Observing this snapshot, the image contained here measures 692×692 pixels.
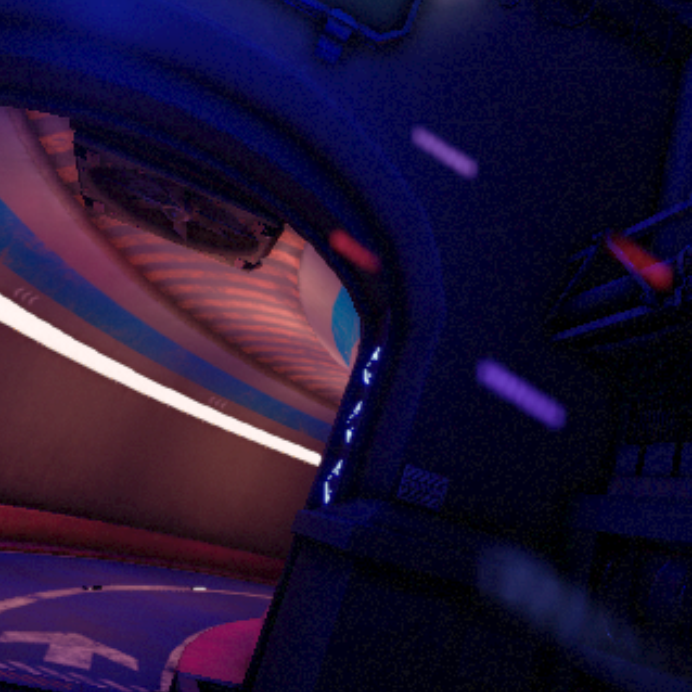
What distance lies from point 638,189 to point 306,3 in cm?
894

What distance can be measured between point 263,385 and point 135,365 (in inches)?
339

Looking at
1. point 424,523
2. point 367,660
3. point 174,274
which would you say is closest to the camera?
point 367,660

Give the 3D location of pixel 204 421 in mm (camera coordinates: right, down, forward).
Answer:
(-7845, 4211, 44511)

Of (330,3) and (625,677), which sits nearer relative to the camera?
(625,677)

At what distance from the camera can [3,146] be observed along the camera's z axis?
20.5 meters

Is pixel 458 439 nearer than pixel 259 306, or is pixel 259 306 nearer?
pixel 458 439

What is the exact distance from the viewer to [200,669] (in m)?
19.1

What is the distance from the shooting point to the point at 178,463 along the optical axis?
43.5m

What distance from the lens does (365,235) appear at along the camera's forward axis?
54.7 ft

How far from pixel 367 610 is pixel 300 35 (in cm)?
1107

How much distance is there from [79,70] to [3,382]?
61.9 ft

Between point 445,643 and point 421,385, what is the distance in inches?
177

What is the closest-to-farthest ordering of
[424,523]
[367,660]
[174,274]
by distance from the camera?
1. [367,660]
2. [424,523]
3. [174,274]

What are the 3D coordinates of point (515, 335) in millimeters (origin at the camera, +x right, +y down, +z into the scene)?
(3650, -240, 14451)

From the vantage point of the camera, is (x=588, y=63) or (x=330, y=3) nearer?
(x=330, y=3)

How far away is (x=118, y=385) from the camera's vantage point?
1501 inches

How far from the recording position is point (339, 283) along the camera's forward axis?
20953 mm

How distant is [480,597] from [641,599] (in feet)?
9.33

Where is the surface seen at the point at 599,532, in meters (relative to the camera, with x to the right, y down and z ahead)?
(4.82, 3.48, 12.90)

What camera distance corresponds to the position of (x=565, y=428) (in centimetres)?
1442

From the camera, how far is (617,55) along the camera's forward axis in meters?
16.5

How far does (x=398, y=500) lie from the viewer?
1331 cm
